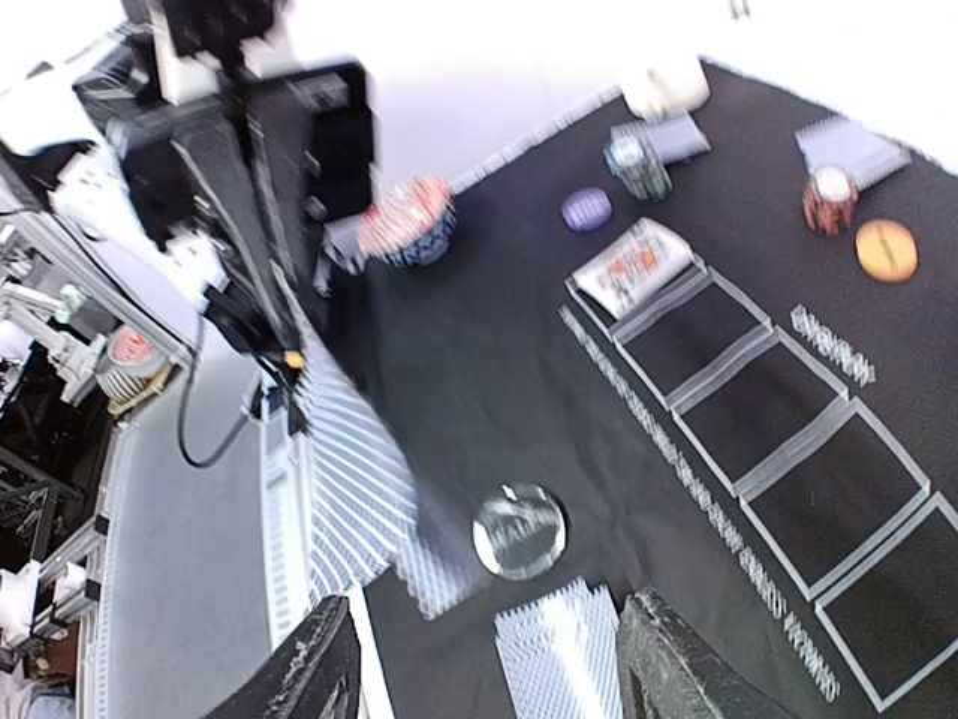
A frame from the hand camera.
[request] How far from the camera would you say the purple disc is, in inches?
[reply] 18.5 in
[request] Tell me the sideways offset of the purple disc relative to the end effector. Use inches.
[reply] 4.0 in to the right
